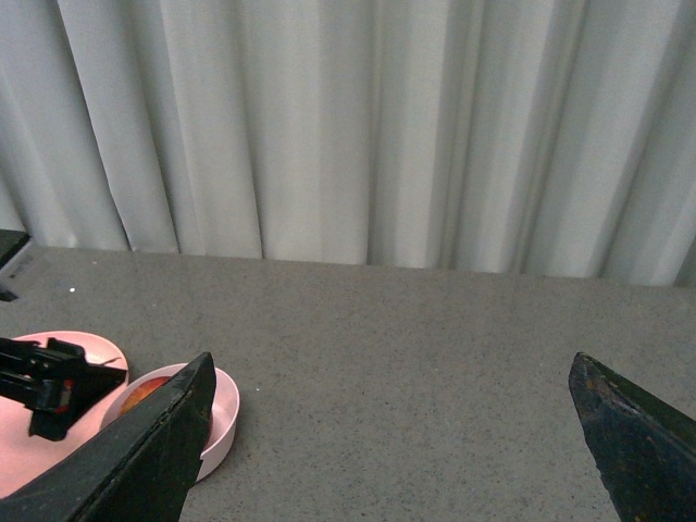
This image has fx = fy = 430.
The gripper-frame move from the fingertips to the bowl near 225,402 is 13.1 cm left, 26.2 cm down and 22.7 cm forward.
